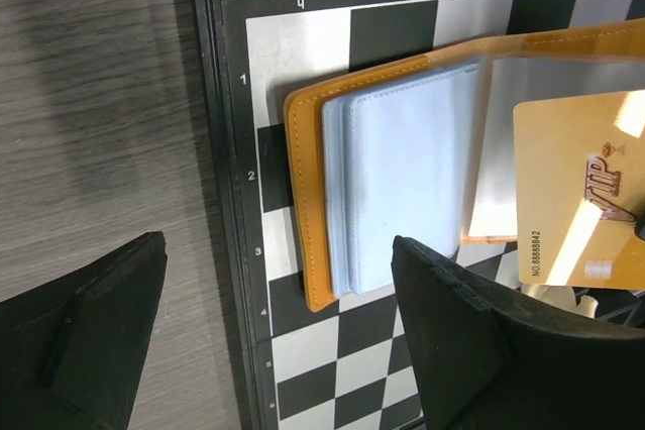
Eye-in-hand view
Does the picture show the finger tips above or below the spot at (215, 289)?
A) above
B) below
A) above
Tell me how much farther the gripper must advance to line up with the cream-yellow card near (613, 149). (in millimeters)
18 millimeters
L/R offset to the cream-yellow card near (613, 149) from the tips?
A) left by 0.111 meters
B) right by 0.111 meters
B) right by 0.111 meters
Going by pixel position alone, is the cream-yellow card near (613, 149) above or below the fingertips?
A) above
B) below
A) above
